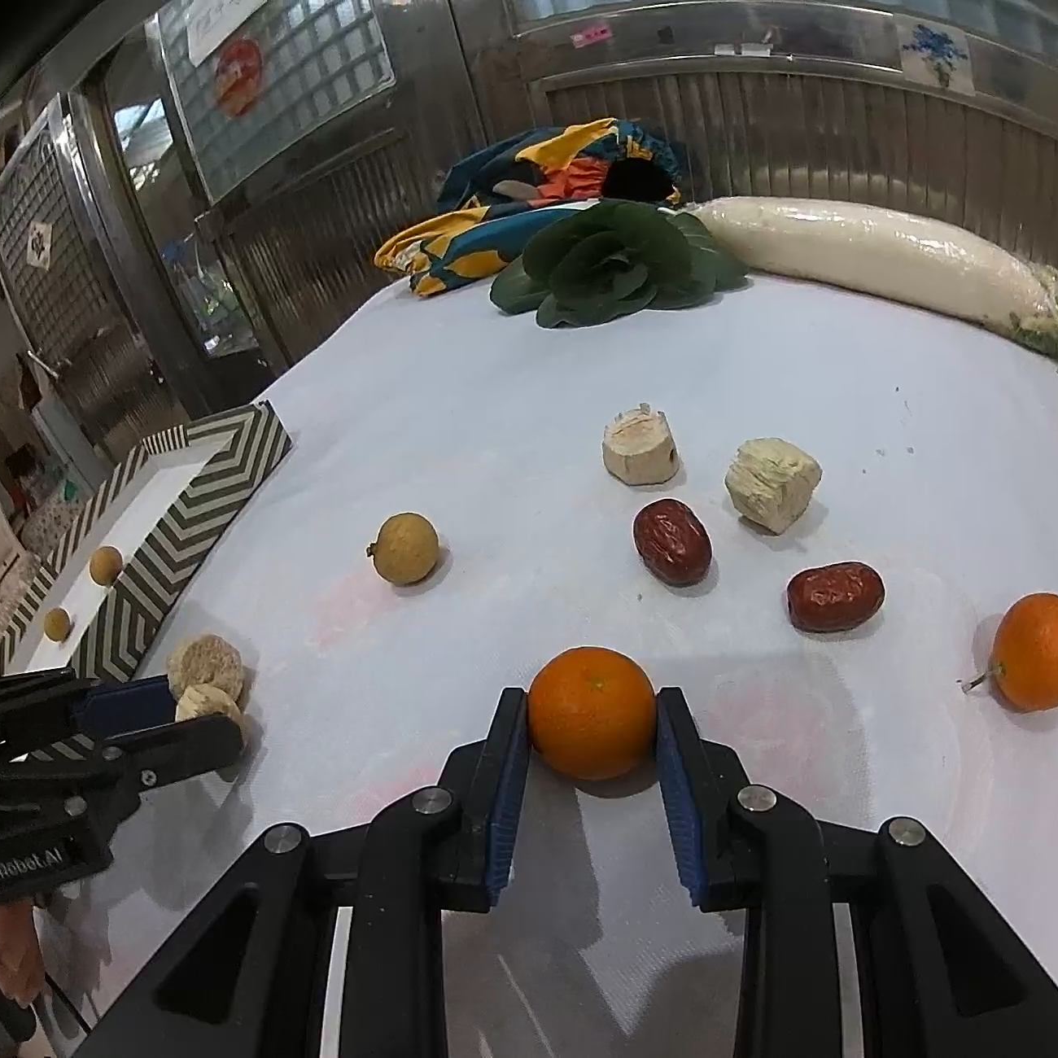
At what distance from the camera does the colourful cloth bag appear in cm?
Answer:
40.9 cm
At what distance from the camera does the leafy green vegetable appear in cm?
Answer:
29.6 cm
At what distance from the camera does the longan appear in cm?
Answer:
16.3 cm
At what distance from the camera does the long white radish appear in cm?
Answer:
24.1 cm
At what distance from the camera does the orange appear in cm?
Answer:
10.6 cm
